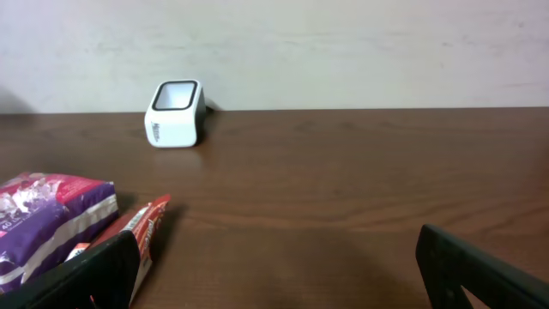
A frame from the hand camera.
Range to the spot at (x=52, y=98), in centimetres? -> Approximately 63.8 cm.
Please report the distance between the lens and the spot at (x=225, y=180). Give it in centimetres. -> Approximately 40.0 cm.
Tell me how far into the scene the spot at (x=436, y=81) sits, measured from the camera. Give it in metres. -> Approximately 0.544 m.
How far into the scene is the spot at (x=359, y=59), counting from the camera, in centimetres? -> Approximately 53.6 cm.
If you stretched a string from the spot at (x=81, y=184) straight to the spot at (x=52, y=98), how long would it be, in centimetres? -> Approximately 46.6 cm.
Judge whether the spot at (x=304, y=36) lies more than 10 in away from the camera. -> Yes.
